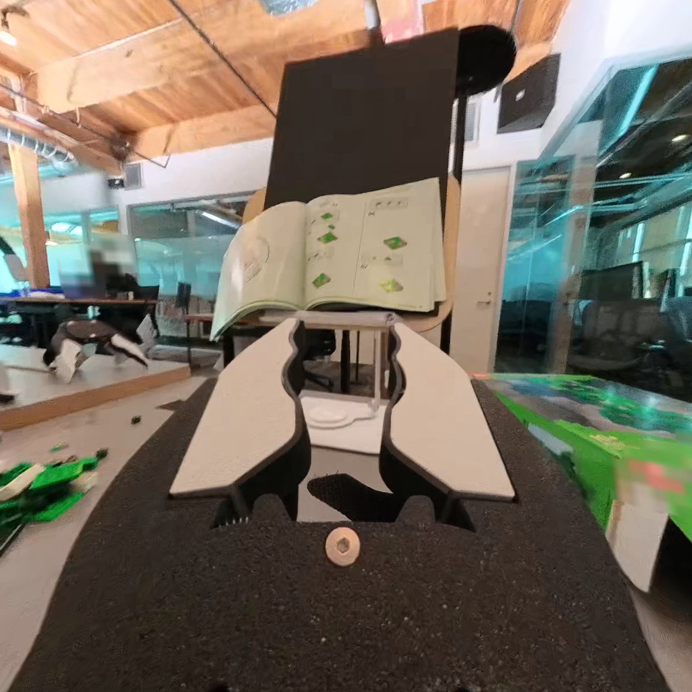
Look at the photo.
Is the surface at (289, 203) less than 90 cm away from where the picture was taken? yes
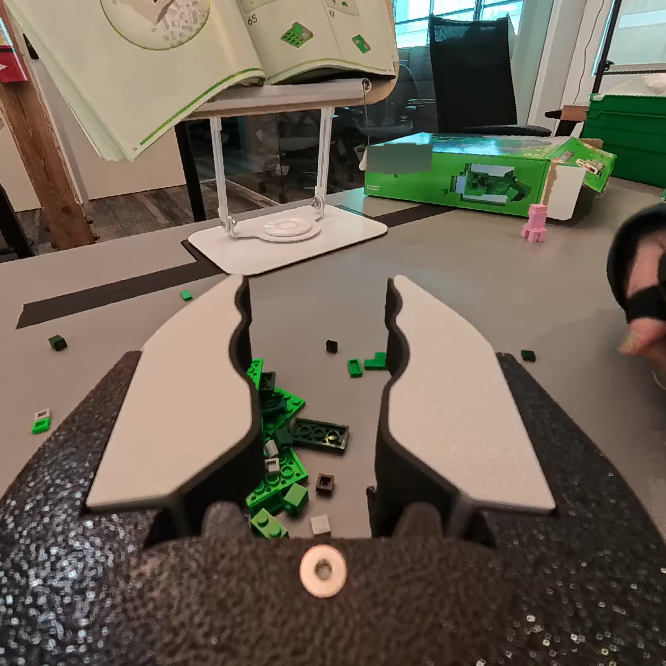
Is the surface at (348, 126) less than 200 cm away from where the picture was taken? no
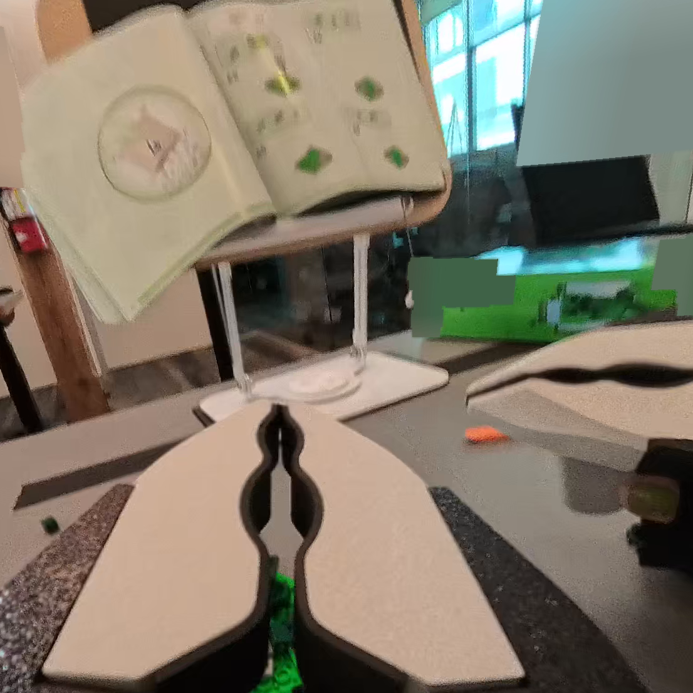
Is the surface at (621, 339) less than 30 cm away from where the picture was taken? yes
